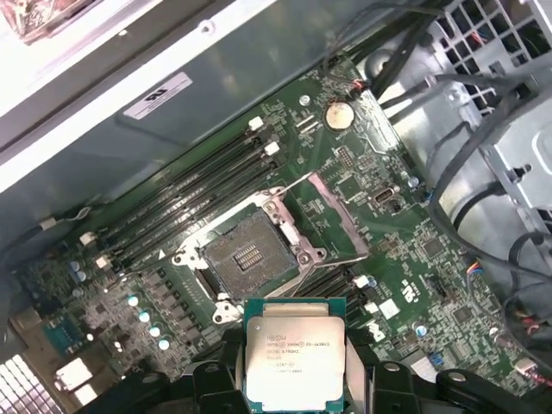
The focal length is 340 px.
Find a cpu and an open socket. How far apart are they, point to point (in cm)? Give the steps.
Cpu: pixel (295, 351), depth ≈ 14.2 cm
Open socket: pixel (249, 256), depth ≈ 26.0 cm
Offset in the image plane ≈ 3.7 cm
Depth offset = 26.0 - 14.2 = 11.8 cm
Distance = √(offset in the image plane² + depth offset²) = √(3.7² + 11.8²) = 12.4 cm
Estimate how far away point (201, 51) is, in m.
0.107
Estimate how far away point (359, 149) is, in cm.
25.6
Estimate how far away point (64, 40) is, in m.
0.266
